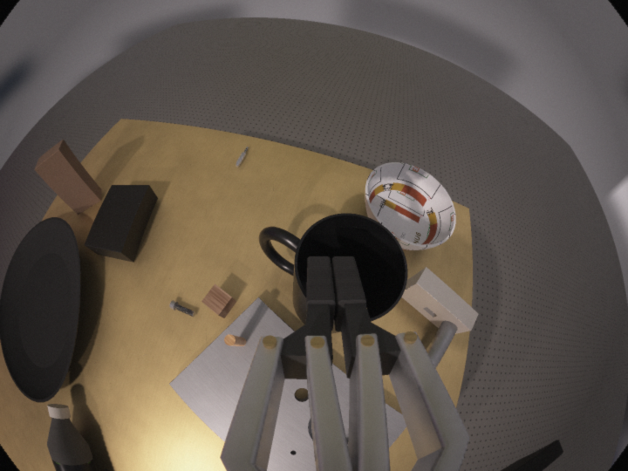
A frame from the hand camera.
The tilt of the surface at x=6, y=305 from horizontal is 31 degrees.
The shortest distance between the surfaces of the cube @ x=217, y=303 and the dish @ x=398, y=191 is 6.2 inches.
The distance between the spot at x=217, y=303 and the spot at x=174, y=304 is 2.1 inches.
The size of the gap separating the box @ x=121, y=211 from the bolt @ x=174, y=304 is 3.1 inches.
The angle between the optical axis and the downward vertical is 28 degrees.
